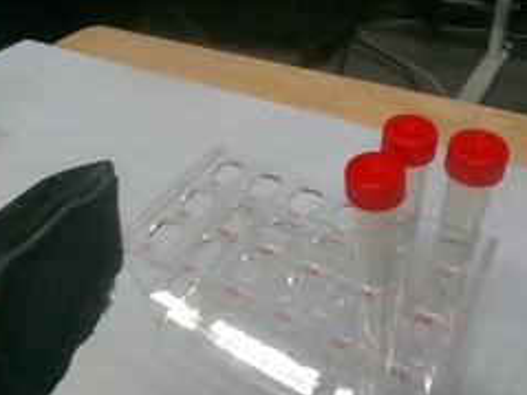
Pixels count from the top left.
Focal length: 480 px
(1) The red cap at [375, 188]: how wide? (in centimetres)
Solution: 1.9 centimeters
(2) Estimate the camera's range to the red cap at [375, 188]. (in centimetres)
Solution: 15.7 centimeters
